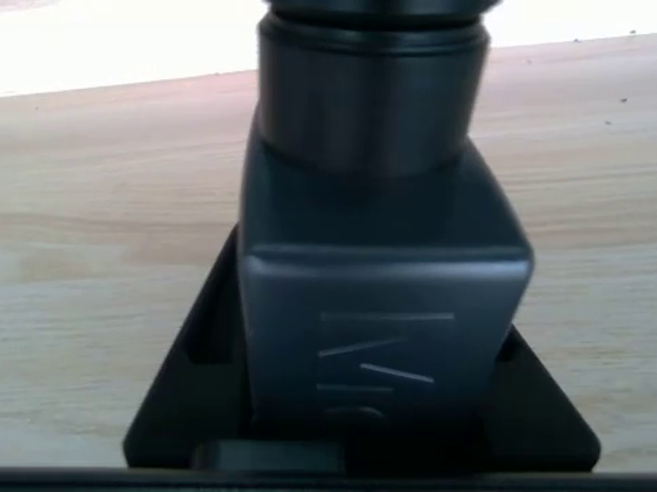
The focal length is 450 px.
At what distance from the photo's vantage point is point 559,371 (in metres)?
0.160

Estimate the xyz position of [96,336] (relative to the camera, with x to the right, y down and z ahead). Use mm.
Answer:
(-97, 38, 179)

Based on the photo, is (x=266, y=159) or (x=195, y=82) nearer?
(x=266, y=159)

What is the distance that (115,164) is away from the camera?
0.967 feet

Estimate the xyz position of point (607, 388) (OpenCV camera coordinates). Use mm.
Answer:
(93, 48, 154)

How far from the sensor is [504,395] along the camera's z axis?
77mm

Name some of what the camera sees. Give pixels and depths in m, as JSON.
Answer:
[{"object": "dark square-bodied bottle", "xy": [381, 315], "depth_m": 0.061}]

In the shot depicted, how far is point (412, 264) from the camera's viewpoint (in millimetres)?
57

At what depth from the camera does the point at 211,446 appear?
6.0 centimetres

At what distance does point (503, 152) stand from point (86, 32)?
0.375 metres

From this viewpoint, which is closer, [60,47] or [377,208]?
[377,208]

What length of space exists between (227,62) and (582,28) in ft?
1.065

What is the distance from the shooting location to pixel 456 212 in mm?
63

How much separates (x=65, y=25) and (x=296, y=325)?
1.493ft

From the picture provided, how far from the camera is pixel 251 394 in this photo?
0.071 metres

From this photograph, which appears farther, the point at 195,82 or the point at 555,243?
the point at 195,82

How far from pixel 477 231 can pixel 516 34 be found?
42.9cm

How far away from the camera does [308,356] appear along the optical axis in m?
0.065
